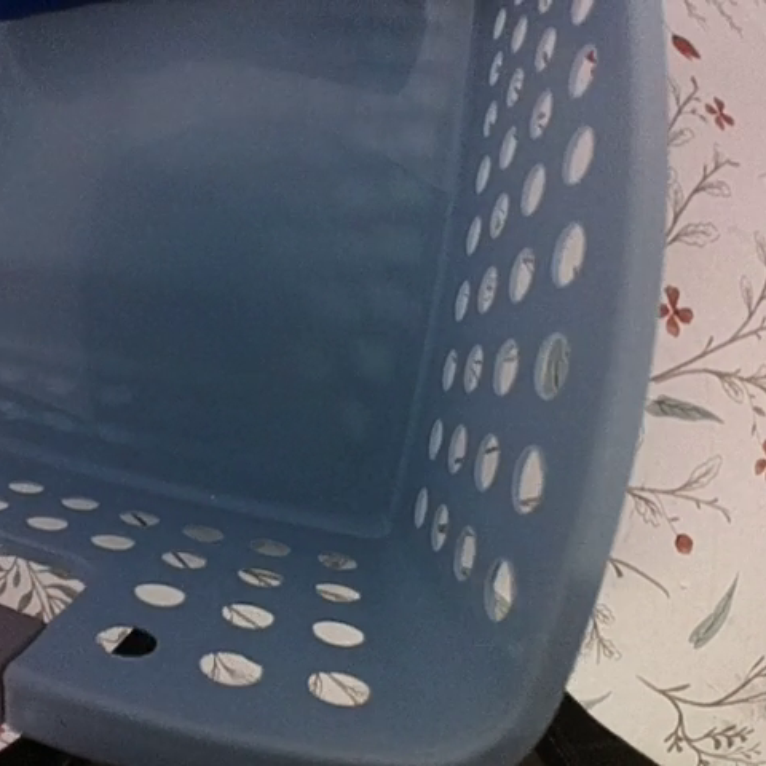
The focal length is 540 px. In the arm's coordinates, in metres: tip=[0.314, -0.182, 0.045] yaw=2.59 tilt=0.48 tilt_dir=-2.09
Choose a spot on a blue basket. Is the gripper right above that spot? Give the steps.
Blue basket: pixel (238, 311)
Where the gripper would land: (321, 579)
Gap right in the image ≈ -0.021 m
Gap up in the image ≈ 0.069 m
Image right, in the arm's axes = (cos(yaw), sin(yaw)) = (cos(2.59), sin(2.59)) = (-0.852, 0.524)
Image up, in the arm's axes = (-sin(yaw), cos(yaw)) = (-0.524, -0.852)
Move = gap right × image right + gap up × image up = -0.021 × (-0.852, 0.524) + 0.069 × (-0.524, -0.852) = (-0.018, -0.070) m
New position = tip + move = (0.314, -0.182) + (-0.018, -0.070) = (0.296, -0.252) m
Length of the move = √((-0.018)² + (-0.070)²) = 0.072 m
Lined up (within 0.02 m)? 0.072 ≥ 0.02, so no
